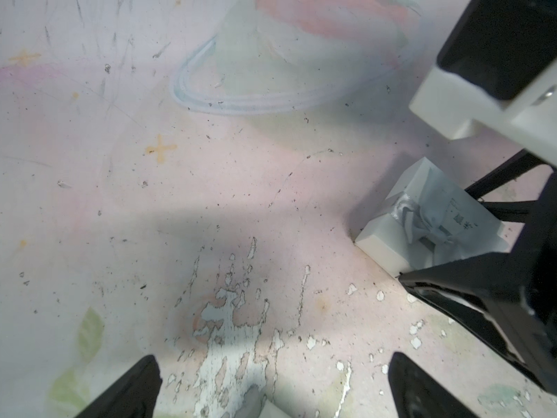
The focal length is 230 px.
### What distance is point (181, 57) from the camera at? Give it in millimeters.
About 213 millimeters.

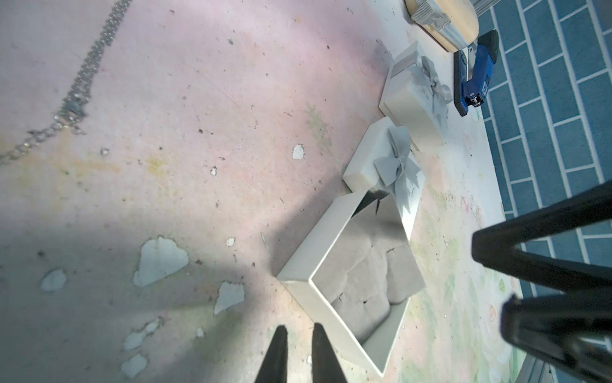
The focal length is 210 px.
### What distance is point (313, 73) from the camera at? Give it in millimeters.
About 164 millimeters.

